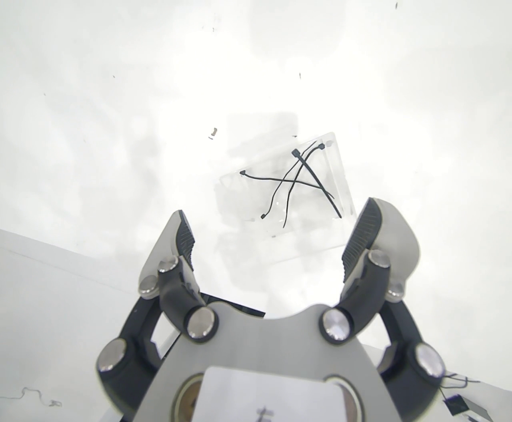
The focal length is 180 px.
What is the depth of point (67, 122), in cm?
18.1
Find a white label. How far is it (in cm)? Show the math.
Pixel: (230, 395)
Opposite edges: (199, 394), (343, 394)
Apparent size = 343 - 199 = 144 px
Real size ≈ 3.4 cm
Depth = focal length × real size / apparent size = 180 × 3.4 / 144 = 4.2 cm
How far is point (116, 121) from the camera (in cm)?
17.6
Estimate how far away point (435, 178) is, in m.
0.165
